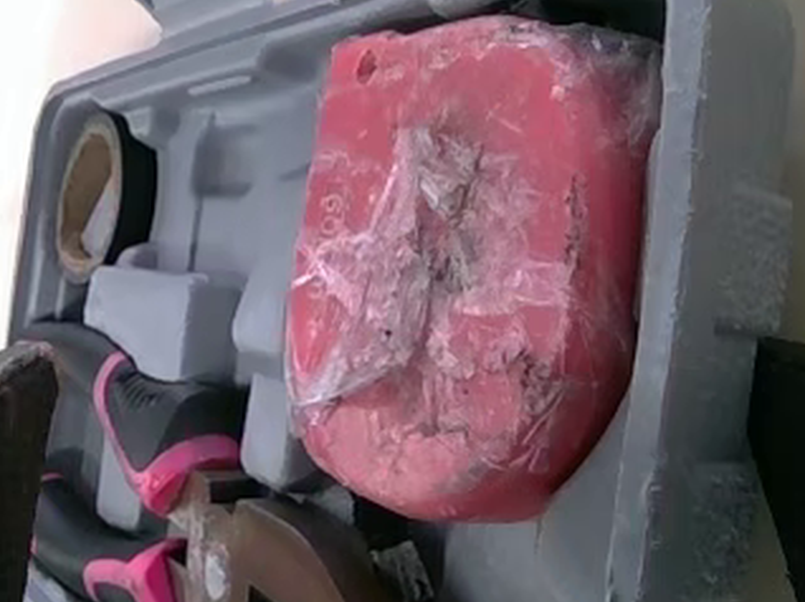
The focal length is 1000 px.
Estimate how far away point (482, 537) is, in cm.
11.9
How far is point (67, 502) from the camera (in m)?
0.20
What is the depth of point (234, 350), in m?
0.17
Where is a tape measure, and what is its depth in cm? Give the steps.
Location: (472, 264)
Edges: (440, 519), (492, 16)
Size in the image = √((492 - 440)² + (519 - 16)²) = 506 px
Actual size ≈ 5.2 cm
Distance = focal length × actual size / size in the image = 1000 × 5.2 / 506 = 10.3 cm
